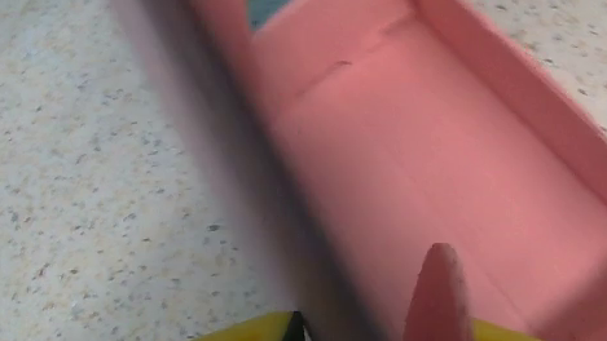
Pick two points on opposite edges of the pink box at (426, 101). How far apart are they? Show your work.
Physical size ≈ 9.8 cm
Edge pixels: (320, 214), (495, 29)
Apparent size = √((495 - 320)² + (214 - 29)²) = 255 px
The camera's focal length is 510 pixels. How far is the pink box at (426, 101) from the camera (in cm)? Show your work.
Distance from the camera = focal length · physical size / apparent size = 510 · 9.8 / 255 = 19.6 cm
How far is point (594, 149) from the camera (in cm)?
16.1
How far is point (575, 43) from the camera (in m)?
0.198
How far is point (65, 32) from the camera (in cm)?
29.6
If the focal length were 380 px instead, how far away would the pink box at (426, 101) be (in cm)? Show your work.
Distance from the camera = focal length · physical size / apparent size = 380 · 9.8 / 255 = 14.6 cm
